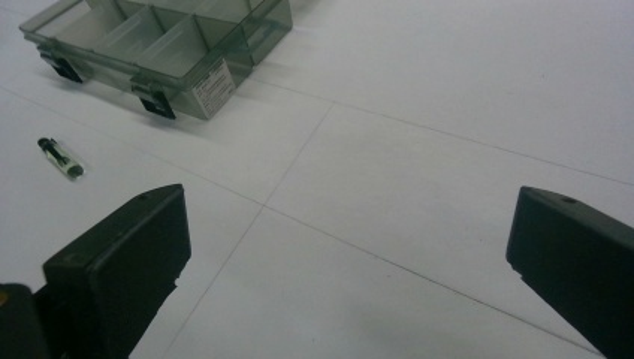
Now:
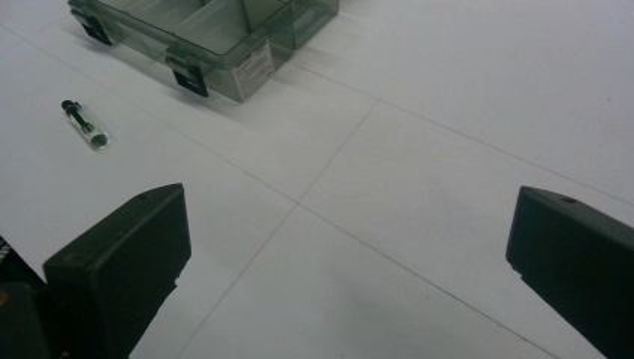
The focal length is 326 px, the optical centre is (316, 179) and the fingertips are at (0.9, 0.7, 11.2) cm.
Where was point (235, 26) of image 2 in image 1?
[195, 50]
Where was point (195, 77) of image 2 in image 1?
[159, 101]
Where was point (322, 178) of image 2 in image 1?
[286, 180]
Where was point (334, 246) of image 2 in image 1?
[302, 241]
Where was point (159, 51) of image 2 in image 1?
[125, 82]
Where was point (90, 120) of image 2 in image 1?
[65, 154]
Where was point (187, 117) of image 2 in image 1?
[157, 140]
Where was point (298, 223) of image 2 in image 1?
[266, 224]
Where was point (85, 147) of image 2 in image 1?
[63, 179]
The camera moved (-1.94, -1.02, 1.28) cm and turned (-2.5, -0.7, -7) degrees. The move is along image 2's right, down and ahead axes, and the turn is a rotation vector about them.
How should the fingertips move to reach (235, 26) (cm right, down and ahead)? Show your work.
Same point in image 1: (195, 50)
Lens distortion: small
Corrected for the turn = (195, 50) rotated by (2.5, 0.7, 7) degrees = (215, 20)
Shift in x = 215 - 235 = -20 px
Pixels from centre = 215 - 316 = -101 px
Depth = (focal length * move right - pixels from centre * move ahead) / shift = (326 * (-1.94) - (-101) * 1.28) / (-20) = (-632.44 - (-129.28)) / (-20) = -503.16 / (-20) = 25.2 cm
Right of the camera = (x - centre x) * depth / focal length = (235 - 316) * 25.2 / 326 = -6.3 cm
Down from the camera = (y - centre y) * depth / focal length = (26 - 179) * 25.2 / 326 = -11.8 cm
From the fingertips = (right, down, depth) - fingertips = (-6.3, -11.8, 25.2) - (0.9, 0.7, 11.2) = (-7.2, -12.5, 14.0) cm
Would closing now pinch that exact spot? no
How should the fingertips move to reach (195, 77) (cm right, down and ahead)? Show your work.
Same point in image 1: (159, 101)
Lens distortion: small
Corrected for the turn = (159, 101) rotated by (2.5, 0.7, 7) degrees = (174, 68)
Shift in x = 174 - 195 = -21 px
Pixels from centre = 174 - 316 = -142 px
Depth = (focal length * move right - pixels from centre * move ahead) / shift = (326 * (-1.94) - (-142) * 1.28) / (-21) = (-632.44 - (-181.76)) / (-21) = -450.68 / (-21) = 21.5 cm
Right of the camera = (x - centre x) * depth / focal length = (195 - 316) * 21.5 / 326 = -8.0 cm
Down from the camera = (y - centre y) * depth / focal length = (77 - 179) * 21.5 / 326 = -6.7 cm
From the fingertips = (right, down, depth) - fingertips = (-8.0, -6.7, 21.5) - (0.9, 0.7, 11.2) = (-8.9, -7.4, 10.3) cm
Would closing now pinch that exact spot? no
